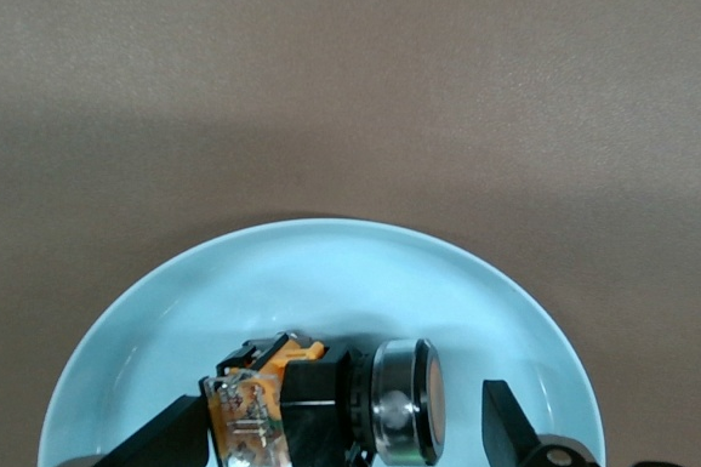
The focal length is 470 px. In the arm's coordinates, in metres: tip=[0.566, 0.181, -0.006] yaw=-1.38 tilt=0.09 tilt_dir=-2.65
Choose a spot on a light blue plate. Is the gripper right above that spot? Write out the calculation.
Light blue plate: at (325, 278)
Spot straight below the gripper: (346, 391)
Gap right in the image ≈ -0.007 m
Gap up in the image ≈ 0.040 m
Image right, in the arm's axes = (cos(yaw), sin(yaw)) = (cos(-1.38), sin(-1.38)) = (0.190, -0.982)
Image up, in the arm's axes = (-sin(yaw), cos(yaw)) = (0.982, 0.190)
Move = gap right × image right + gap up × image up = -0.007 × (0.190, -0.982) + 0.040 × (0.982, 0.190) = (0.038, 0.014) m
Target = tip + move = (0.566, 0.181) + (0.038, 0.014) = (0.604, 0.195) m
Distance to move = √(0.038² + 0.014²) = 0.040 m
Lined up (within 0.02 m)? 0.040 ≥ 0.02, so no
